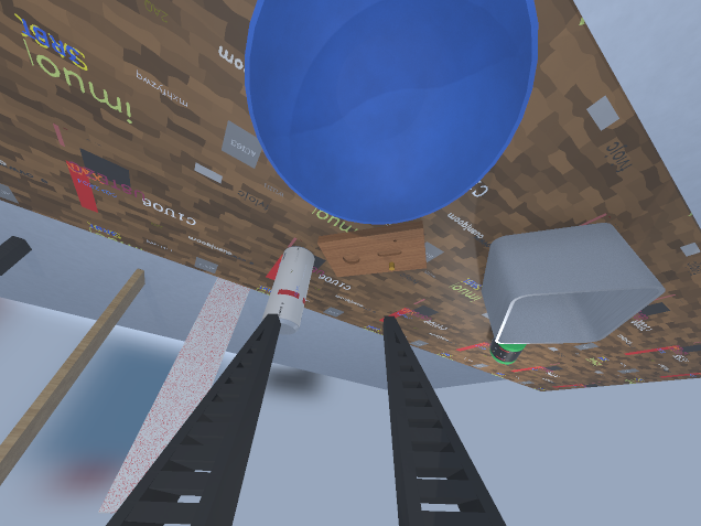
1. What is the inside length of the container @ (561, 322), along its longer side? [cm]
16.1
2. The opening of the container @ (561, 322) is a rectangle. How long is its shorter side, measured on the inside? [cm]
13.5
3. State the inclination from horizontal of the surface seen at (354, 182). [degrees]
55
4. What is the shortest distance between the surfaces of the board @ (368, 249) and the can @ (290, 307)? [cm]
2.5
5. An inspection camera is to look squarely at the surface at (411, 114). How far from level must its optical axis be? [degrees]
89
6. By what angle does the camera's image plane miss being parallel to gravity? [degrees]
37
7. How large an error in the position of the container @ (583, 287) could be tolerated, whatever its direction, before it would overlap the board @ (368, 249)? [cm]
9.3
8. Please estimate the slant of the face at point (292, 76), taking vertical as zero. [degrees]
39
